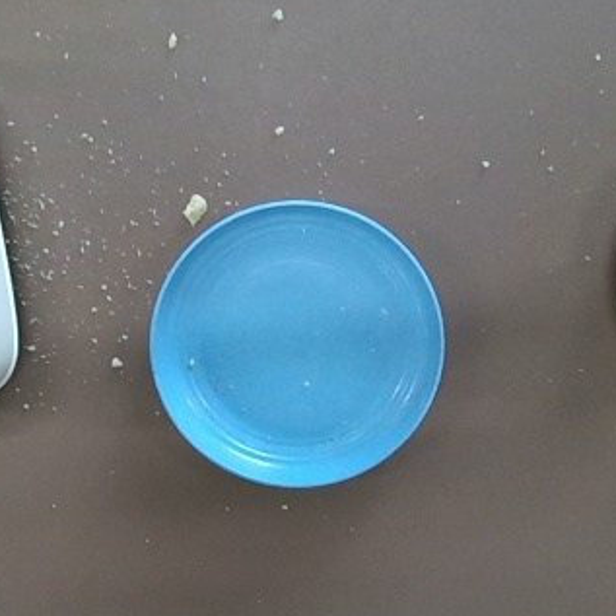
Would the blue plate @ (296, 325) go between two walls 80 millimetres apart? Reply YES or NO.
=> NO
